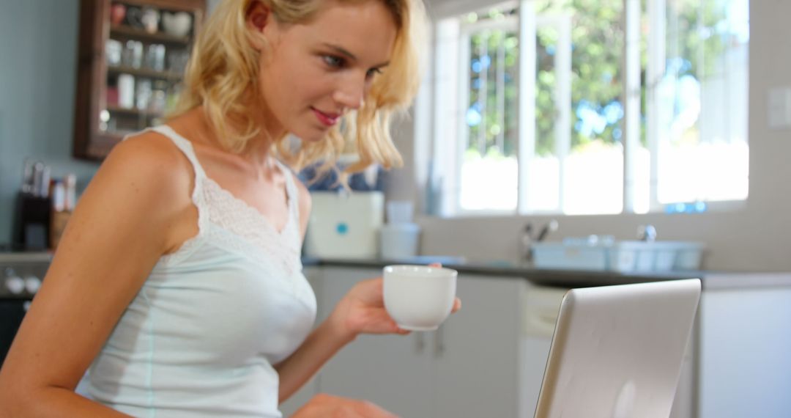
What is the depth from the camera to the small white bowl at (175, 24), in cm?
350.0
